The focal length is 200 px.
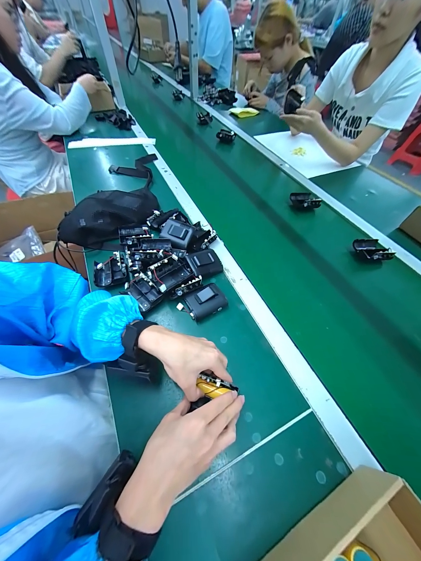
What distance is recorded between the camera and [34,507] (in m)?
0.19

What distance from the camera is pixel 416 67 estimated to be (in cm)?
58.9

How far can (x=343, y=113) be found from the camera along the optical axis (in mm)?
774

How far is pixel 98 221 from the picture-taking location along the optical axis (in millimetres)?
506

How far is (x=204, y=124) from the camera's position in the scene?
1.03m

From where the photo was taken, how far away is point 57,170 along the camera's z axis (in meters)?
0.99

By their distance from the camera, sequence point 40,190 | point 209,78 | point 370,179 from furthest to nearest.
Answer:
point 209,78, point 40,190, point 370,179

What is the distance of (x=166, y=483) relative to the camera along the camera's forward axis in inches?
8.44

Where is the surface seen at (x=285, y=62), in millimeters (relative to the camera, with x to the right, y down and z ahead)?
(390, -1130, 1021)

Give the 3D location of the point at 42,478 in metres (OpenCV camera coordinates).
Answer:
(-0.177, 0.210, 0.208)

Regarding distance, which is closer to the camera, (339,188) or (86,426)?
(86,426)

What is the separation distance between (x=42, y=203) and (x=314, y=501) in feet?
4.51

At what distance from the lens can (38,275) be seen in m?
0.29

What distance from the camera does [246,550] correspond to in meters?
0.24

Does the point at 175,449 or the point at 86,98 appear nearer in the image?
the point at 175,449

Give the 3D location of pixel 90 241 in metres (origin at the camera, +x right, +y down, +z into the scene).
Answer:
(-0.311, -0.100, 0.513)

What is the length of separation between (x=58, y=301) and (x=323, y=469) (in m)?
0.47

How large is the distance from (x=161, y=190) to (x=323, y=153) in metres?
0.66

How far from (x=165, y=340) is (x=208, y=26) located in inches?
76.85

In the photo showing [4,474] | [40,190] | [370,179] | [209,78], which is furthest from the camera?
[209,78]

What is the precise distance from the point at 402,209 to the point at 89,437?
3.559ft

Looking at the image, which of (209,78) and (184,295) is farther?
(209,78)

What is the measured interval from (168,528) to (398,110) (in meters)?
1.16
